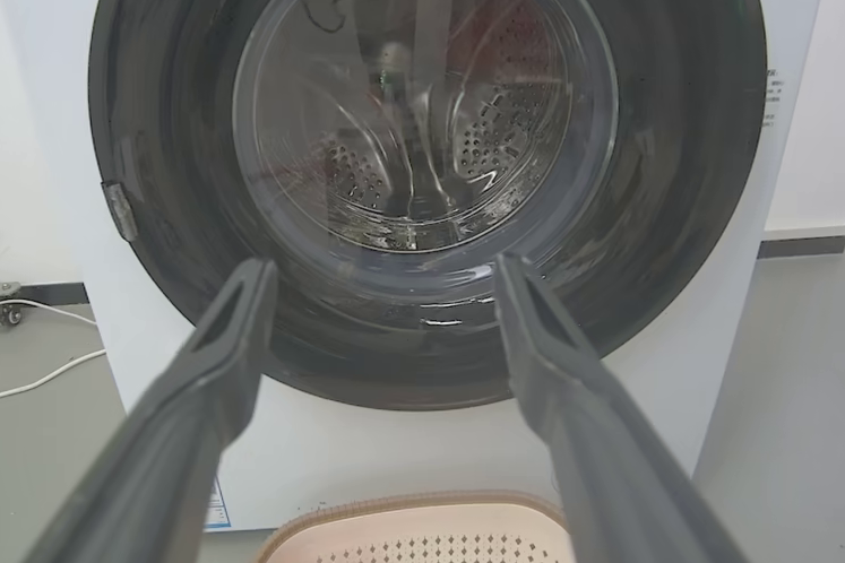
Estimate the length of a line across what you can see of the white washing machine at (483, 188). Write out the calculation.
Physical size ≈ 59.2 cm
Edges: (57, 188), (772, 188)
Apparent size = 772 - 57 = 715 px
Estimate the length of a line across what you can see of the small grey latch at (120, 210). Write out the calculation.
Physical size ≈ 4.6 cm
Edges: (111, 183), (131, 241)
Apparent size = sqrt((131 - 111)^2 + (241 - 183)^2) = 61 px
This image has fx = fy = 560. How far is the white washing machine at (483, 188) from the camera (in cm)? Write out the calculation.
Distance = focal length * physical size / apparent size = 560 * 59.2 / 715 = 46.4 cm
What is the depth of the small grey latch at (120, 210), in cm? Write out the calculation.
Distance = focal length * physical size / apparent size = 560 * 4.6 / 61 = 42.2 cm
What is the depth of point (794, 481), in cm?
68.2
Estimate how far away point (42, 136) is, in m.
0.424
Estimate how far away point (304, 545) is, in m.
0.504
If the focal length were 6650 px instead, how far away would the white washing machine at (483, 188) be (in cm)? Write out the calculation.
Distance = focal length * physical size / apparent size = 6650 * 59.2 / 715 = 550.6 cm
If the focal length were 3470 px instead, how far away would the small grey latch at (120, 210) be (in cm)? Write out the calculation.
Distance = focal length * physical size / apparent size = 3470 * 4.6 / 61 = 261.7 cm
